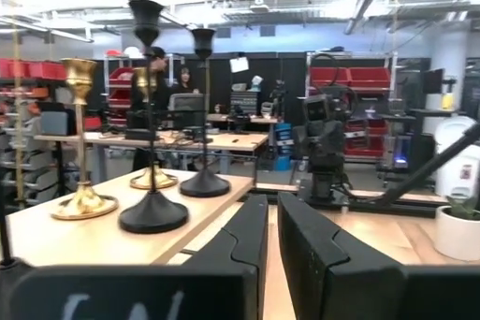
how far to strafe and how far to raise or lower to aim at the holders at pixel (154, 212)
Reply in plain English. About 0.098 metres left and 0.095 metres down.
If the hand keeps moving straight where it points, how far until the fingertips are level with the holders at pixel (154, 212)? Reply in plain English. 0.155 metres or so.
